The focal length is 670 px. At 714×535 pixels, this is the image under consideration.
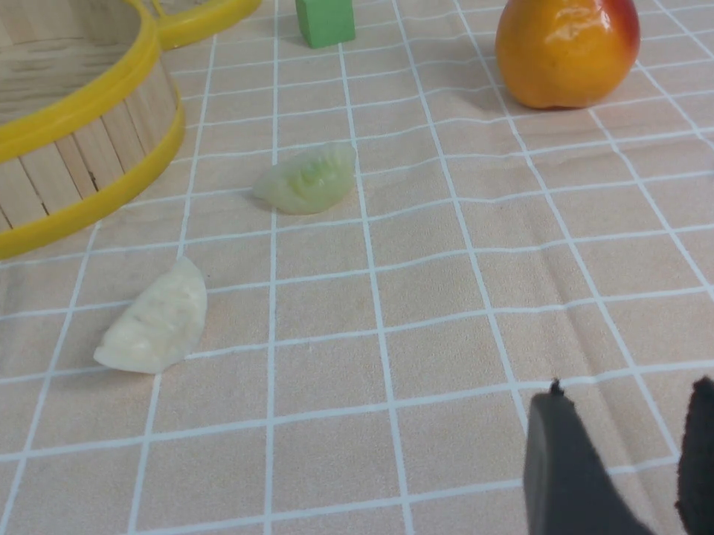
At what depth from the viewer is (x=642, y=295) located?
29.3cm

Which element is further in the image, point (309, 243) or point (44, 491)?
point (309, 243)

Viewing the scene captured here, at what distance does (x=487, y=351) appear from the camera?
0.279 metres

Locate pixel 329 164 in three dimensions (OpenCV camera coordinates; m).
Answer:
(-0.015, -0.054, 0.356)

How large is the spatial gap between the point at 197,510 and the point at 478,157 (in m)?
0.241

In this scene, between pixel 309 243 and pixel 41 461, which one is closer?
pixel 41 461

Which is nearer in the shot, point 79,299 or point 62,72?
point 79,299

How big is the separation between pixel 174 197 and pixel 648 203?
252mm

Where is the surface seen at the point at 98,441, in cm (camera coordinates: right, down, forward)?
(-10.1, 6.8, 26.6)

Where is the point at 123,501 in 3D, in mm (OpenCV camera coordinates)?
(-85, 85, 245)

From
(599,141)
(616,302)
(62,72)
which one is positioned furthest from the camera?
(62,72)

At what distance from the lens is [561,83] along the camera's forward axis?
38.2 centimetres

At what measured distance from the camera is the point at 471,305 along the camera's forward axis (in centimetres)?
29.9

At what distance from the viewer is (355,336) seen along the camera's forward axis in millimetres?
293

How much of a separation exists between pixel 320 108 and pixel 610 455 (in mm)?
288

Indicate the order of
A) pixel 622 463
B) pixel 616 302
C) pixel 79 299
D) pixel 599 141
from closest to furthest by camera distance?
pixel 622 463 → pixel 616 302 → pixel 79 299 → pixel 599 141

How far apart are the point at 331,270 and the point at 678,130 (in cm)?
21.6

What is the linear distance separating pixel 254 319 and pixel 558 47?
21.9 centimetres

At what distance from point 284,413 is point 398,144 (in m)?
0.196

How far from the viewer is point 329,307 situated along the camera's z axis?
1.009ft

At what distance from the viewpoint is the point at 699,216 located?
32.7 cm

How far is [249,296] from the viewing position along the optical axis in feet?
1.046

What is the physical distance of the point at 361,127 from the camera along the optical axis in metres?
0.419
